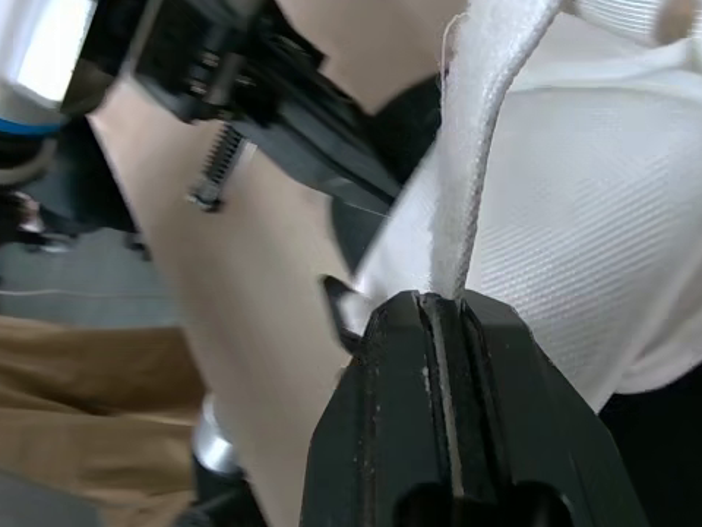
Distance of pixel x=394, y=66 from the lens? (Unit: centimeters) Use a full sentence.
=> Pixel x=394, y=66 is at a depth of 23.8 cm.
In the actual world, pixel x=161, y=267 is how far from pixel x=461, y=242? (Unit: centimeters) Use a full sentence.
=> Pixel x=161, y=267 and pixel x=461, y=242 sit about 27.9 cm from each other.
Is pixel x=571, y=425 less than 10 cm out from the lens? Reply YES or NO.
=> YES.
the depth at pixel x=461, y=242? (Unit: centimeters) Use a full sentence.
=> The range from the camera to pixel x=461, y=242 is 8.6 cm.
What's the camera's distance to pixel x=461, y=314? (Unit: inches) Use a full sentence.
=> Pixel x=461, y=314 sits 3.2 in from the camera.
